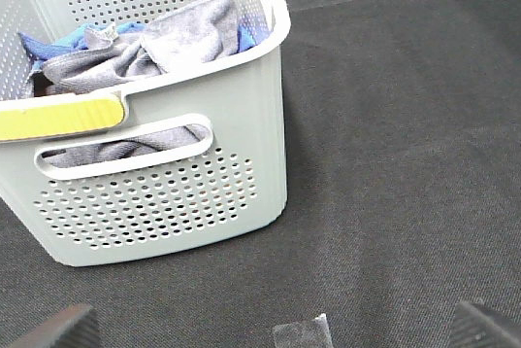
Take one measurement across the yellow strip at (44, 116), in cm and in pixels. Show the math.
Actual size ≈ 2.4 cm
Edge pixels: (42, 97), (46, 136)
Size in the image = √((46 − 42)² + (136 − 97)²) = 39 px
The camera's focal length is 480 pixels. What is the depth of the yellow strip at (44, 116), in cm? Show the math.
Depth = focal length × actual size / size in the image = 480 × 2.4 / 39 = 29.5 cm
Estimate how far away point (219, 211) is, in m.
0.41
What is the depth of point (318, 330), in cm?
38.8
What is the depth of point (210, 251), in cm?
44.9
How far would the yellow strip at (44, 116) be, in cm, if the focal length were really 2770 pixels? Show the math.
Depth = focal length × actual size / size in the image = 2770 × 2.4 / 39 = 170.5 cm
